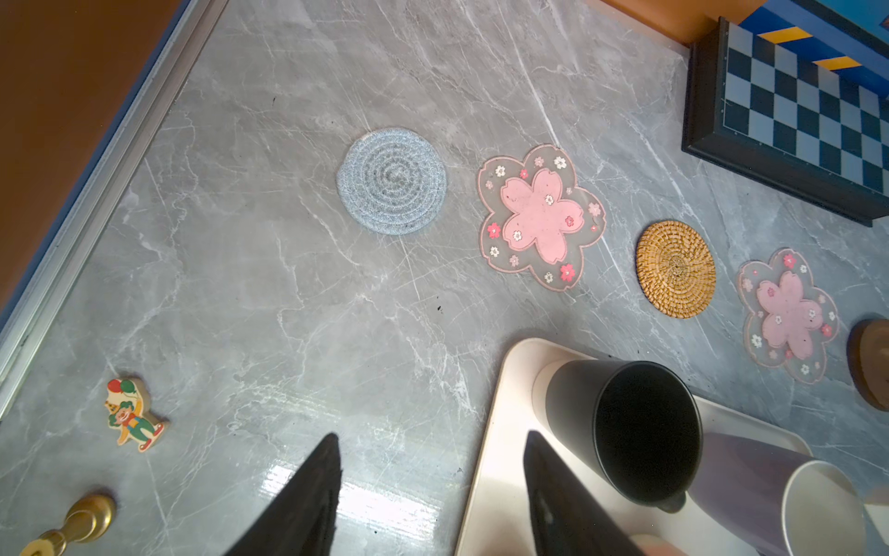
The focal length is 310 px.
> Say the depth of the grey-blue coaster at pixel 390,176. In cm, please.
around 31.3cm
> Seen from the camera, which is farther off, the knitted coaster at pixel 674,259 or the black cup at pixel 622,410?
the knitted coaster
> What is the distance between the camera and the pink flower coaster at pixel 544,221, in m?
around 0.341m
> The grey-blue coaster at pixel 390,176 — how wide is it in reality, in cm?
around 10.4cm
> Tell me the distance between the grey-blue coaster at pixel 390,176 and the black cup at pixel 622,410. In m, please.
around 0.300m
